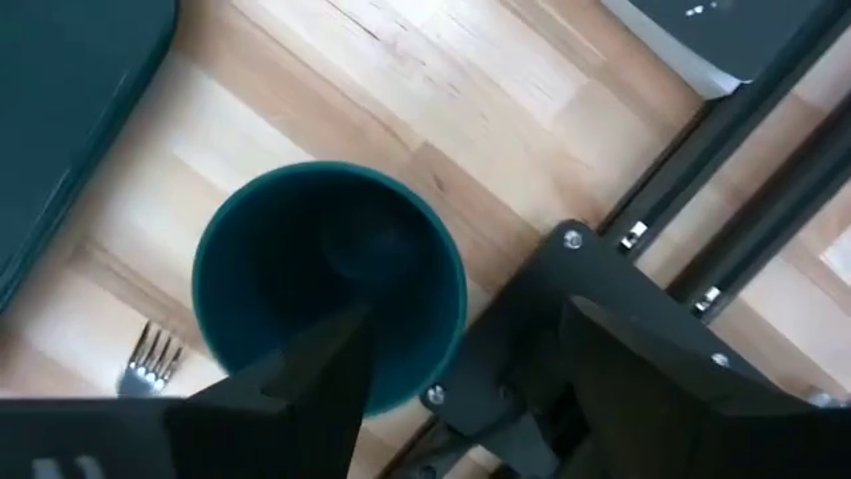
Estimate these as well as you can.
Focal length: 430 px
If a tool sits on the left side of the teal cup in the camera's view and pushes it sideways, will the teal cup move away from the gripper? no
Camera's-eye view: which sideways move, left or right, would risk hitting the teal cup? left
